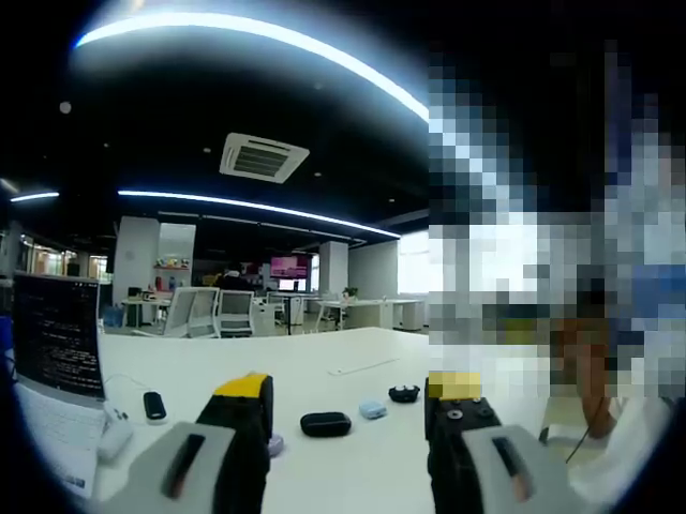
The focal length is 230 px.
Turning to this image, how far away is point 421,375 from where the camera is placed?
62.2 cm

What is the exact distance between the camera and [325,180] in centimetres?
322.5

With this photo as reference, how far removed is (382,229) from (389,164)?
2.825 metres

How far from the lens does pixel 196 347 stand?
0.775 m

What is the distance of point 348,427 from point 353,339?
2.644 feet

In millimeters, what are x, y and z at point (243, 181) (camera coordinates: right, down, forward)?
(-1593, -1372, 3018)

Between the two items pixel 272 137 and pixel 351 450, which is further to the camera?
pixel 272 137

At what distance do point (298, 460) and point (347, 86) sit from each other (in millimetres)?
2236

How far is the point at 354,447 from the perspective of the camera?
298 millimetres

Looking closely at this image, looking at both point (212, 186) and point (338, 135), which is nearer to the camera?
point (338, 135)

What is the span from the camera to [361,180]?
324.5 centimetres

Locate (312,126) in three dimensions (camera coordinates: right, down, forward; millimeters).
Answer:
(-371, -1510, 2006)

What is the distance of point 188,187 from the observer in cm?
283.0

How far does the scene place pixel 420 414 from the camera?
0.392 m

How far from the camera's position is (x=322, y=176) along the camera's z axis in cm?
307.7

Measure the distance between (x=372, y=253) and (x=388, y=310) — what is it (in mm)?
2320

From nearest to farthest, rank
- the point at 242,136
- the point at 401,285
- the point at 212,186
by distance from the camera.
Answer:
the point at 242,136 < the point at 212,186 < the point at 401,285

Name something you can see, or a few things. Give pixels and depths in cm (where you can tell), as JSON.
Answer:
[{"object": "dark screen", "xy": [56, 331]}, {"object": "open black earbud case", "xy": [403, 393], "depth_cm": 45.9}, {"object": "closed black oval case", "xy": [323, 424], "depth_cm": 33.5}]
